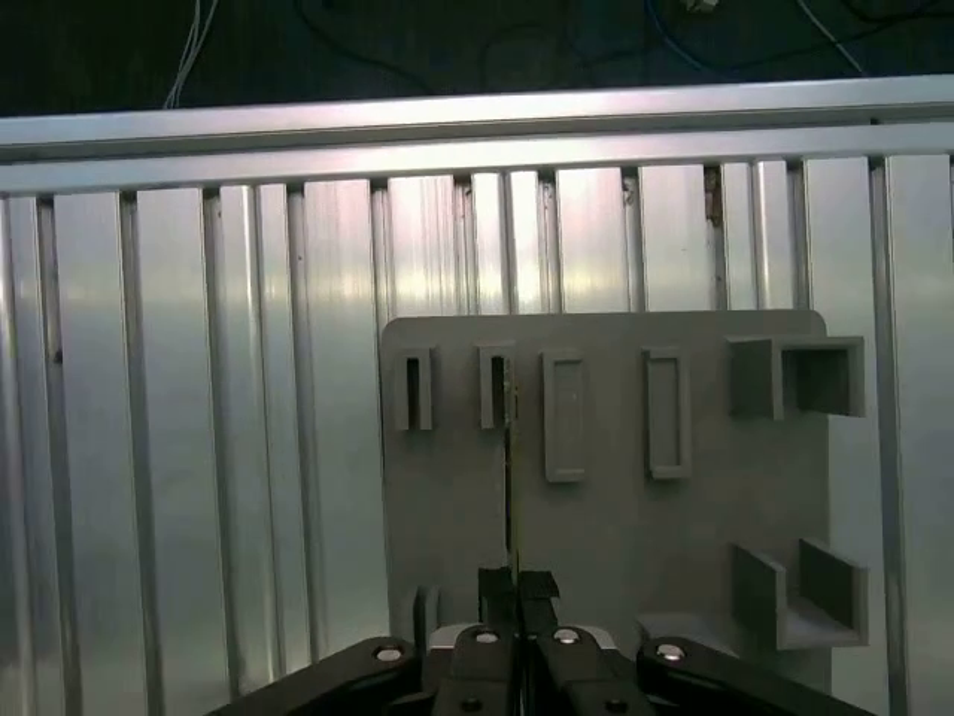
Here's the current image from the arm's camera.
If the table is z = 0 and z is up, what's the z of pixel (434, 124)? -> about 0.000 m
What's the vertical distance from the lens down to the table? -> about 0.279 m
